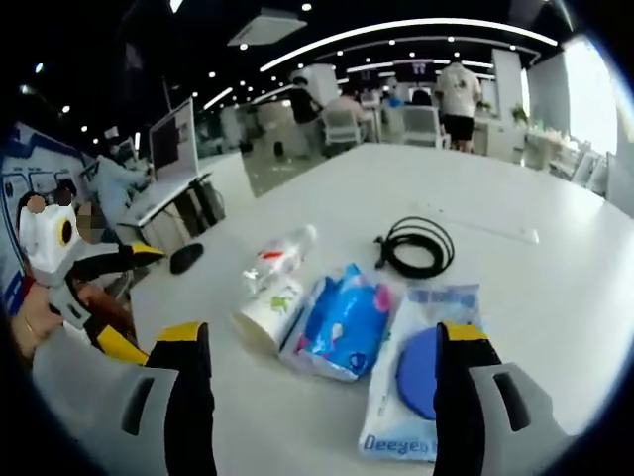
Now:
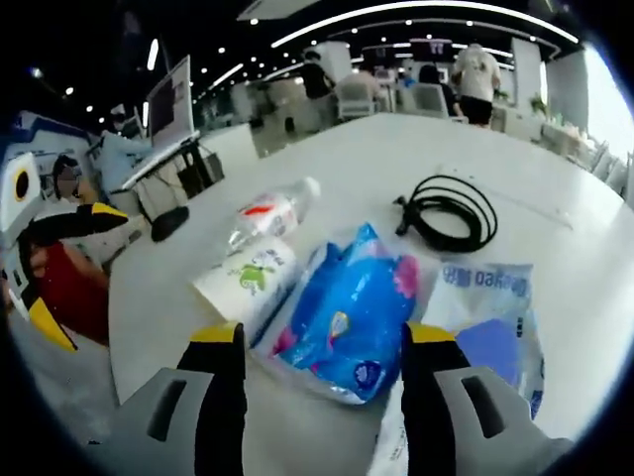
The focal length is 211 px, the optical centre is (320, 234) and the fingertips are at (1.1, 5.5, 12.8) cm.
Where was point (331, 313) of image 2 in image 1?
[331, 324]
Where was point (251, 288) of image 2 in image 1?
[279, 311]
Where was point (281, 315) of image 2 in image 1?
[297, 328]
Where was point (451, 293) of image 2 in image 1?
[414, 308]
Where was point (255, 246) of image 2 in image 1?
[277, 283]
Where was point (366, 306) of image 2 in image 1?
[354, 319]
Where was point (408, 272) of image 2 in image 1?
[383, 295]
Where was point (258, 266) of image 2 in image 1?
[281, 297]
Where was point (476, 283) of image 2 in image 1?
[432, 300]
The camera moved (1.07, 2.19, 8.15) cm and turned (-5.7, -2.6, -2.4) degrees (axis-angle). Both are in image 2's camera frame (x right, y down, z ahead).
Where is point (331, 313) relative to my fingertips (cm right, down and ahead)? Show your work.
In image 1: (331, 324)
Lens distortion: too large to triangulate
Estimated depth ≈ 12.5 cm
Right of the camera ≈ 0.6 cm
Down from the camera ≈ 4.9 cm
From the fingertips = (right, down, depth) - fingertips = (0.6, 4.9, 12.5) - (1.1, 5.5, 12.8) = (-0.5, -0.6, -0.3) cm
Between the fingers? yes
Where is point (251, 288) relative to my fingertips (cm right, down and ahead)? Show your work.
In image 1: (279, 311)
Lens distortion: small
Without the rotation = (279, 311) rotated by (5.7, 2.6, 2.4) degrees = (287, 286)
Disparity in x = 287 - 251 = 36 px
Pixels from centre = 287 - 320 = -33 px
Depth = (focal length * move right - pixels from centre * move ahead) / disparity = (211 * 1.07 - (-33) * 8.15) / 36 = (225.77 - (-268.95)) / 36 = 494.72 / 36 = 13.7 cm
Right of the camera ≈ -4.9 cm
Down from the camera ≈ 3.7 cm
From the fingertips = (right, down, depth) - fingertips = (-4.9, 3.7, 13.7) - (1.1, 5.5, 12.8) = (-6.0, -1.8, 0.9) cm
Between the fingers? no
